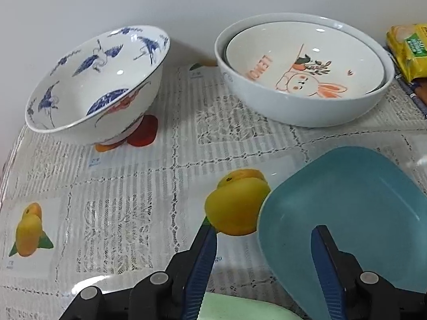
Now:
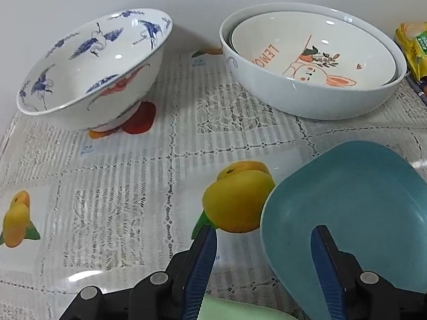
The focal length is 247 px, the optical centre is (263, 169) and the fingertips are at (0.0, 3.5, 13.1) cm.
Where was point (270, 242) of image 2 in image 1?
[267, 243]
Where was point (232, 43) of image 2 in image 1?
[227, 58]
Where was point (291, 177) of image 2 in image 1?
[285, 182]
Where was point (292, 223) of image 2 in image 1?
[287, 225]
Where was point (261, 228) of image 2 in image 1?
[258, 231]
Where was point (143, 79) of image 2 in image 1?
[145, 96]
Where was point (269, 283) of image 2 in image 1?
[268, 280]
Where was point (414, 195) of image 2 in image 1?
[404, 197]
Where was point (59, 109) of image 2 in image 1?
[68, 127]
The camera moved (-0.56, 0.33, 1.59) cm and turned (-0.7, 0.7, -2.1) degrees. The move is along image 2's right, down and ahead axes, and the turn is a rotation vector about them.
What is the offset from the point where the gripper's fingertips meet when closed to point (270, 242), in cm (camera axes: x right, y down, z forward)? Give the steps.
Same point in image 1: (267, 243)
Lens distortion: small
Corrected for the turn = (267, 243) rotated by (0.7, -0.7, 2.1) degrees = (261, 240)
Parallax in x = 261 - 270 = -9 px, too small to triangulate
Depth ≈ 15.2 cm
Right of the camera = (x - centre x) * depth / focal length = (270 - 263) * 15.2 / 247 = 0.4 cm
Down from the camera = (y - centre y) * depth / focal length = (242 - 169) * 15.2 / 247 = 4.5 cm
From the fingertips = (right, down, depth) - fingertips = (0.4, 4.5, 15.2) - (0.0, 3.5, 13.1) = (0.4, 1.0, 2.1) cm
Would closing now pinch that exact spot? no
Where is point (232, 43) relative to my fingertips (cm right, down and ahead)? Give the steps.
Same point in image 1: (227, 58)
Lens distortion: too large to triangulate
Depth ≈ 21.7 cm
Right of the camera ≈ -3.0 cm
Down from the camera ≈ -12.2 cm
From the fingertips = (right, down, depth) - fingertips = (-3.0, -12.2, 21.7) - (0.0, 3.5, 13.1) = (-3.0, -15.7, 8.6) cm
Would closing now pinch that exact spot? no
